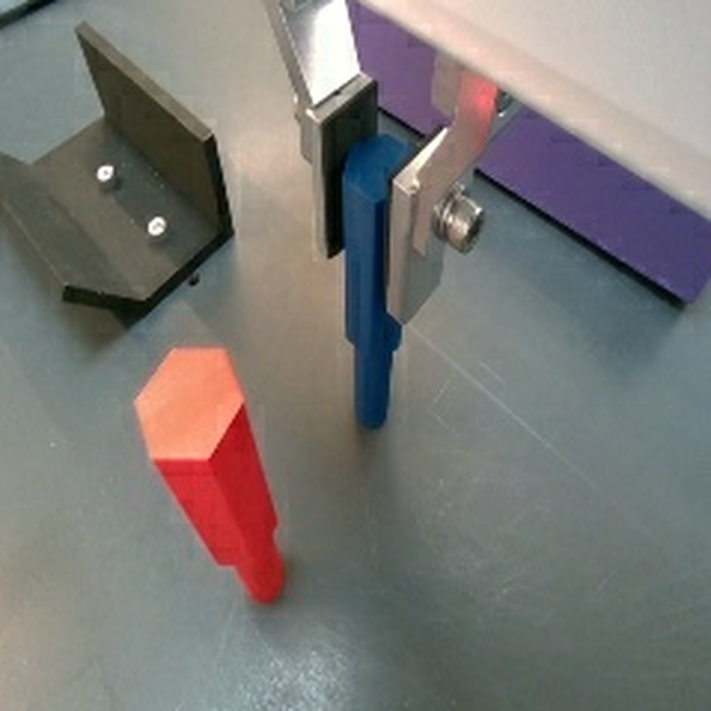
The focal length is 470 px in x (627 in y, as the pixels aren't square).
i need the depth for the point at (388, 465) About 7.8 inches from the camera.
How far from the camera would you say the point at (700, 694) is? Roughly 6.3 inches from the viewpoint.
Kindly provide the distance between the point at (700, 694) and the point at (218, 105). Somewhere around 13.2 inches.
